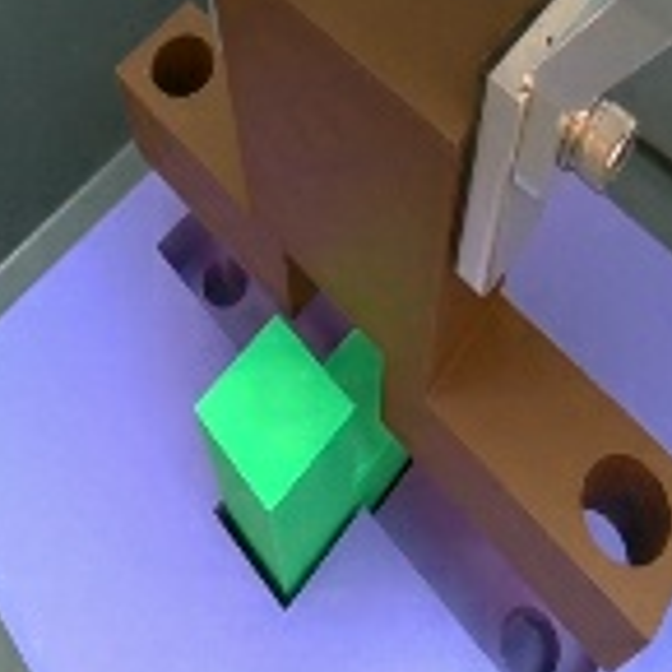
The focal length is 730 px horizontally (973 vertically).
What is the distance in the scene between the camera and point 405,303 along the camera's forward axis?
153mm

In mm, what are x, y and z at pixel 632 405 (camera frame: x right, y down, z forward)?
(100, 17, 245)

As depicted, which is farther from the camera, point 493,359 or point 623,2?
point 493,359

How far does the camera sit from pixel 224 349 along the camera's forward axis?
0.836ft

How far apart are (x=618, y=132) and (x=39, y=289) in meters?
0.22

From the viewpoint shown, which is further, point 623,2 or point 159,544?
point 159,544

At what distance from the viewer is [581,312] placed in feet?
0.85

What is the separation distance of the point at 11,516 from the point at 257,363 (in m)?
0.10

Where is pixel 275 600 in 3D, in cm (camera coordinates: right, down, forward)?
(-2.0, 6.6, 24.7)

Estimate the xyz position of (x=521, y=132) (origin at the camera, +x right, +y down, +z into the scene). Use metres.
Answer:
(0.027, -0.023, 0.106)

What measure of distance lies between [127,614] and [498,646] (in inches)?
4.60

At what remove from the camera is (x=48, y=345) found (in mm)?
256

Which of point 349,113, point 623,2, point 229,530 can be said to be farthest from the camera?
point 229,530

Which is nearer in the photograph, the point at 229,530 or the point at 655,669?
the point at 655,669

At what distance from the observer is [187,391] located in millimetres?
249

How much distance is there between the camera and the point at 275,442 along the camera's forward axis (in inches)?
7.25

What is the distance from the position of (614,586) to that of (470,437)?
3.8 centimetres

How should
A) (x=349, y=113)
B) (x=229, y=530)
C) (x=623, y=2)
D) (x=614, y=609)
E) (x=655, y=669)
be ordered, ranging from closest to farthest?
(x=623, y=2) → (x=349, y=113) → (x=614, y=609) → (x=655, y=669) → (x=229, y=530)

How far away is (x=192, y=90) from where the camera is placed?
23.1 centimetres

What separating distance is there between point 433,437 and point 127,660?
4.23 inches

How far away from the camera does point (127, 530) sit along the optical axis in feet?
0.76

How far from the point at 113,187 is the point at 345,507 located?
18.8 cm

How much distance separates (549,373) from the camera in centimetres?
17.5
